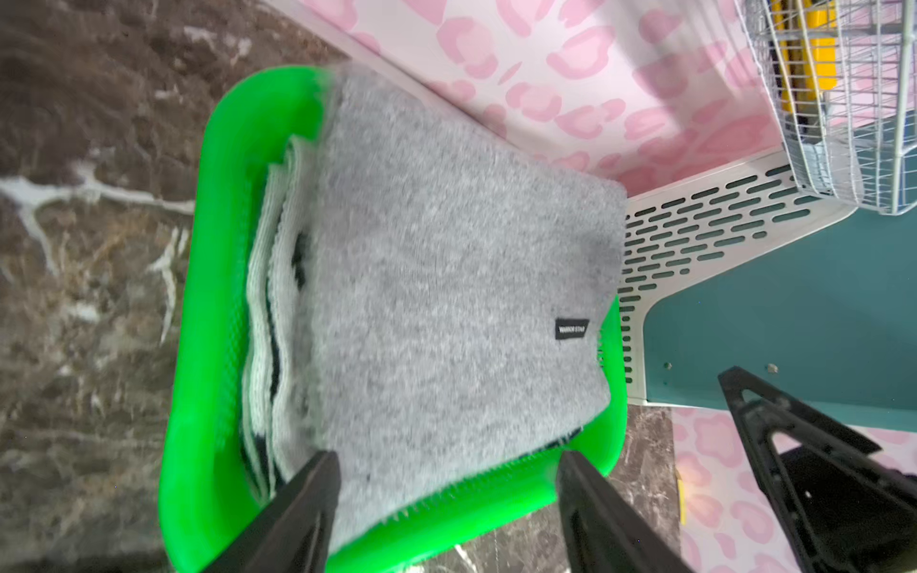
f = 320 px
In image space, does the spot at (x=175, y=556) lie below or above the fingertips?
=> below
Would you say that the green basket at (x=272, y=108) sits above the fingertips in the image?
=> yes
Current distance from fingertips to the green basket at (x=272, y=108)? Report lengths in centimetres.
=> roughly 19.2 centimetres
